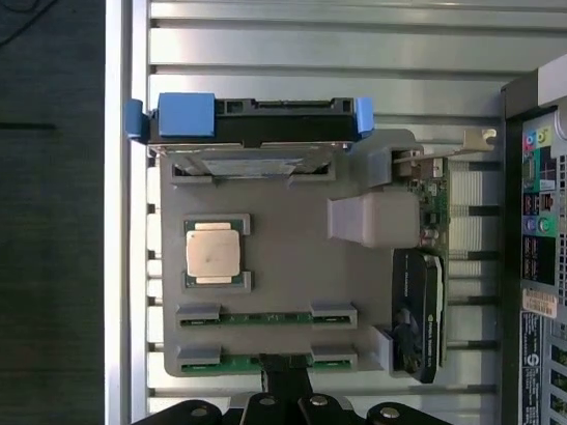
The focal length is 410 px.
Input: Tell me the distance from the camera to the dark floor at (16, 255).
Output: 1.144m, roughly.
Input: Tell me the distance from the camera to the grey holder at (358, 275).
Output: 0.351m, roughly.
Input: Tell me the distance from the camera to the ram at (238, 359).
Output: 0.336m, roughly.
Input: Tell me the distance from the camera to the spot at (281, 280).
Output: 0.345m, roughly.
